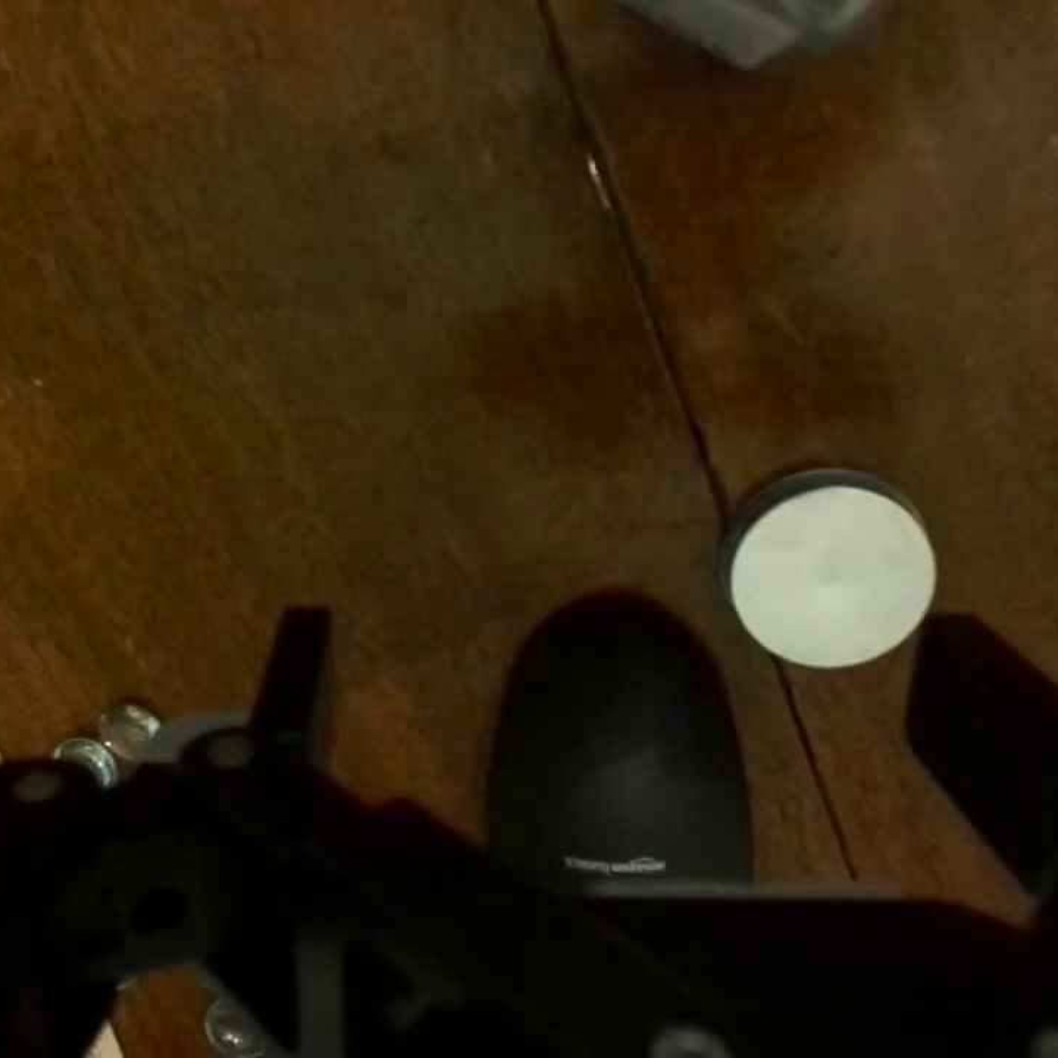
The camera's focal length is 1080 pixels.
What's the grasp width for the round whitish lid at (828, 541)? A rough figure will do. 4 centimeters
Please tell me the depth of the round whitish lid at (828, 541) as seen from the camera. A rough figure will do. 23 centimeters
